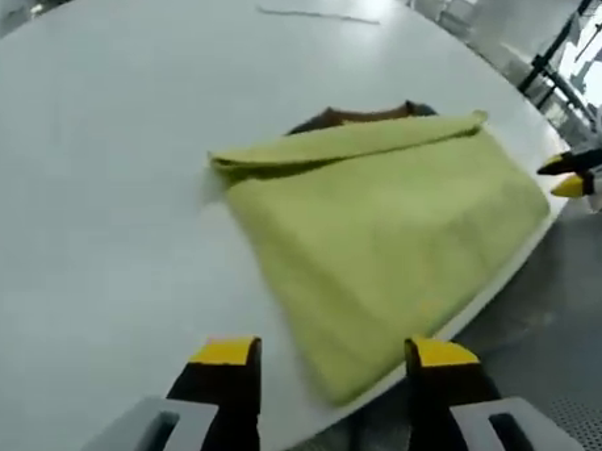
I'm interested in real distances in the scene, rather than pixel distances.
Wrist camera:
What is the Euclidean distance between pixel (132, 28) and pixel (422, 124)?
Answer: Roughly 49 centimeters.
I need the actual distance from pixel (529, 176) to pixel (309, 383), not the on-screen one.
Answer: My estimate is 36 centimeters.
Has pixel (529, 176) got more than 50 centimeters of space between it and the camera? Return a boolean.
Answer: false
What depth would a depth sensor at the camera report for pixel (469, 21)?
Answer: 236 centimeters or so.
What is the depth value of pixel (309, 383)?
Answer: It's about 14 centimeters away.
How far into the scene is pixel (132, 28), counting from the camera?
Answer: The depth is 32 centimeters.
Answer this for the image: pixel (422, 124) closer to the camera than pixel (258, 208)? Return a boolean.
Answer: false
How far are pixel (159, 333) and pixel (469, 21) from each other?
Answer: About 411 centimeters.
